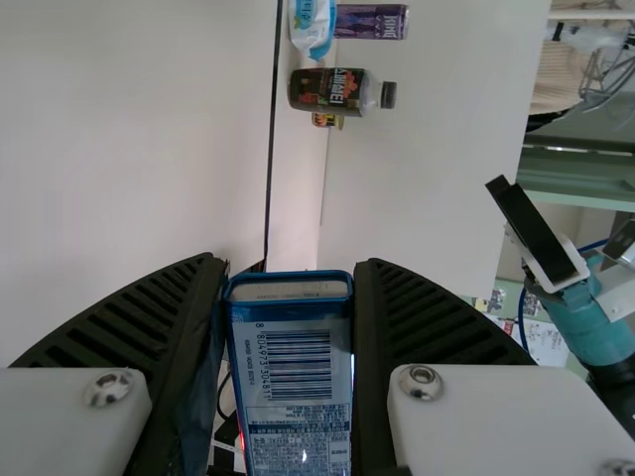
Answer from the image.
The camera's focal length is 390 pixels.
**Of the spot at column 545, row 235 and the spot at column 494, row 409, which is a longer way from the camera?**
The spot at column 545, row 235.

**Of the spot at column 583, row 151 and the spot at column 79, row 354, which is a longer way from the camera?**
The spot at column 583, row 151.

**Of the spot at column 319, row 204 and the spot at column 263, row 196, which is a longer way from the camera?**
The spot at column 319, row 204.

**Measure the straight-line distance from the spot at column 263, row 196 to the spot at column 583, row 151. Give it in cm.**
226.4 centimeters.

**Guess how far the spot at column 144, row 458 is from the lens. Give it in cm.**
6.1 centimeters.

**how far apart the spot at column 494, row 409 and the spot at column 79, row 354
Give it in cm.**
7.9 centimeters.

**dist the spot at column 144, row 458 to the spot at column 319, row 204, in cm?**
79.4 centimeters.

